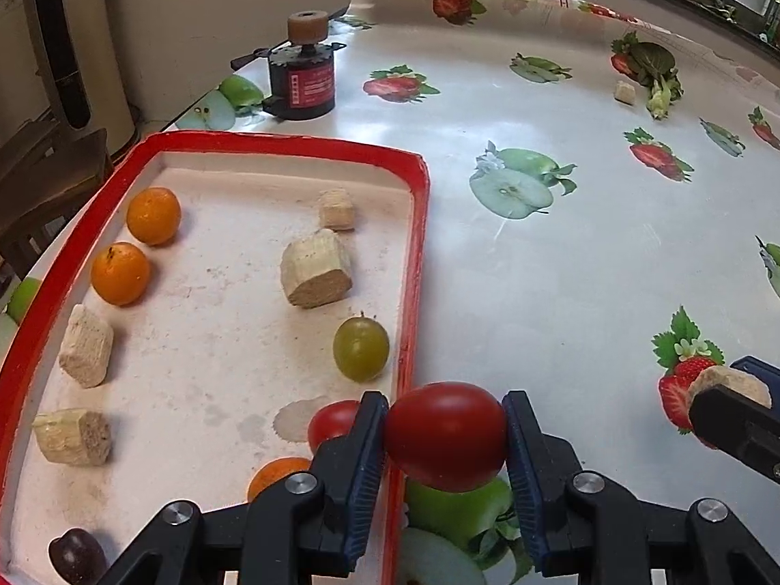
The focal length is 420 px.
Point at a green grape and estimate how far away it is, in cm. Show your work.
Pixel: (360, 347)
Endpoints: (348, 379), (372, 318)
Apparent span = √((372 - 348)² + (379 - 318)²) = 66 px
Physical span ≈ 2.9 cm
Distance = focal length · physical span / apparent span = 420 · 2.9 / 66 = 18.5 cm
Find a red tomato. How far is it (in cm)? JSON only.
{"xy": [445, 436], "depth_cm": 10.2}
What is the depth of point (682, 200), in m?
0.326
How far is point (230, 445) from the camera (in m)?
0.159
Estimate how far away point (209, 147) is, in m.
0.244
